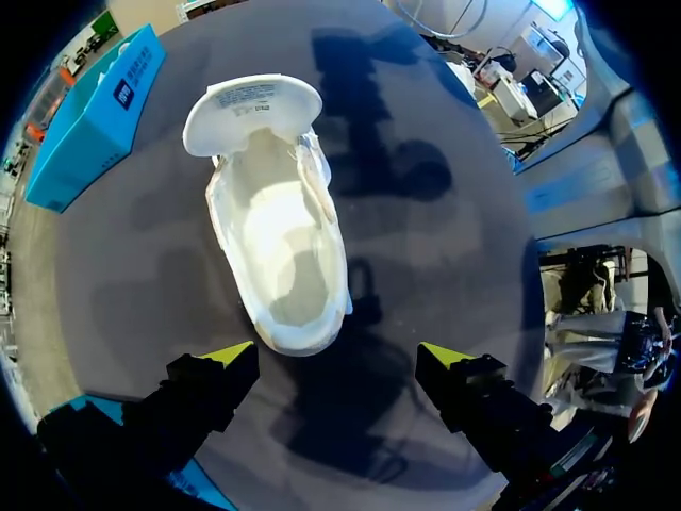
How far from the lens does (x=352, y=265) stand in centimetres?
24.4

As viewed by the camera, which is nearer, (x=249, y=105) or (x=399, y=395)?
(x=249, y=105)

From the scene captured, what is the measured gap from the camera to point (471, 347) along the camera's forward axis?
0.25 meters

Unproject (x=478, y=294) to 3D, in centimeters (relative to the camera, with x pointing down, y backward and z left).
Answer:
(4.5, -25.8, -18.7)

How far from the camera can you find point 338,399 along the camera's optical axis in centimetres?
22.7

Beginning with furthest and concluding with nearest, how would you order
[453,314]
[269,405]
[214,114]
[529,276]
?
[529,276], [453,314], [269,405], [214,114]

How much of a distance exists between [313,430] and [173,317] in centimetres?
22.0

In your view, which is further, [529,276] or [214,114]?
[529,276]

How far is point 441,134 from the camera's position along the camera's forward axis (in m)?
0.28

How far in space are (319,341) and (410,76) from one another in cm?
43.5

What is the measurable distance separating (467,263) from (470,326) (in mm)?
84

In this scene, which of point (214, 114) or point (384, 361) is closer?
point (214, 114)

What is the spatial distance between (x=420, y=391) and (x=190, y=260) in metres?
0.32

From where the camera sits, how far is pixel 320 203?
0.461 ft

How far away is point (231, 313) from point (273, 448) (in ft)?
0.63

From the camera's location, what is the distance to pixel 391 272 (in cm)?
24.7

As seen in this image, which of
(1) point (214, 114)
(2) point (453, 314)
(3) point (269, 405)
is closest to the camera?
(1) point (214, 114)

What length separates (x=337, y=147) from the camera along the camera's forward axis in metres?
0.26

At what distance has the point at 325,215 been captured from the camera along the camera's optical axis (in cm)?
14.3

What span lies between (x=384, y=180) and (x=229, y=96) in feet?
0.69

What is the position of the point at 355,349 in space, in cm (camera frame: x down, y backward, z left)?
(9.8, -23.5, -1.9)

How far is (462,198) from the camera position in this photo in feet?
0.88

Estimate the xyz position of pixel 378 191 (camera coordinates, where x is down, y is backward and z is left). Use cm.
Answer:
(-8.3, -25.5, -4.7)
